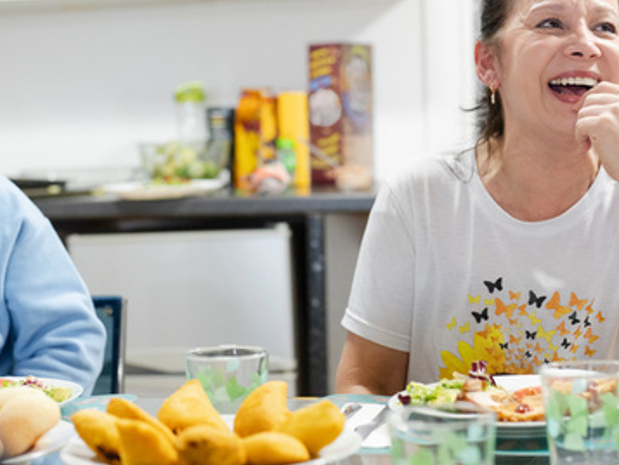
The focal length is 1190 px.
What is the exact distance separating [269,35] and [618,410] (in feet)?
8.90

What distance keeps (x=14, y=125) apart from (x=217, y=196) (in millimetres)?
1048

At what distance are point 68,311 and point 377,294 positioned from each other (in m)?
0.47

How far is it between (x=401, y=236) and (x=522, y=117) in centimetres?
27

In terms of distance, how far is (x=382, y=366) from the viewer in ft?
6.05

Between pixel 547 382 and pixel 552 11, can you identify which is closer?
pixel 547 382

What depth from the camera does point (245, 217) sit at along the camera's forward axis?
10.4 ft

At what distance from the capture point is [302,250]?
10.2 ft

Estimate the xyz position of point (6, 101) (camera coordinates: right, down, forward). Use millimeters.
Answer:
(-986, -425, 3849)

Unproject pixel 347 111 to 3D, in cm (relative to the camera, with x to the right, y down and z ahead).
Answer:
(11, -35, 346)

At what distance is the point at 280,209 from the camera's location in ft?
10.0

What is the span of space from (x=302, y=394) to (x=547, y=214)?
4.41 feet

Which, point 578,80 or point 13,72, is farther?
point 13,72

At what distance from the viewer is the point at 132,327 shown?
318cm

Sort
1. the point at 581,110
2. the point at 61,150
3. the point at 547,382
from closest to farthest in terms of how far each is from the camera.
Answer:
1. the point at 547,382
2. the point at 581,110
3. the point at 61,150

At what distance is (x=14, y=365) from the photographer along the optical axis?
5.68 ft

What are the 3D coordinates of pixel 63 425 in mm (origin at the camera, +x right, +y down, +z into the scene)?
(-258, 202, 1237)

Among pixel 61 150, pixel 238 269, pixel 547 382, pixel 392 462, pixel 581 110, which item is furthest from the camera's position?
pixel 61 150

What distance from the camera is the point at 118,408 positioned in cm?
111

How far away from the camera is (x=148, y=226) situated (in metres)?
3.18

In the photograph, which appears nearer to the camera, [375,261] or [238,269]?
[375,261]

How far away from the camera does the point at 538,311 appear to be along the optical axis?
5.76 ft

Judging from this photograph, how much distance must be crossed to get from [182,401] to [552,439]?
0.35 m
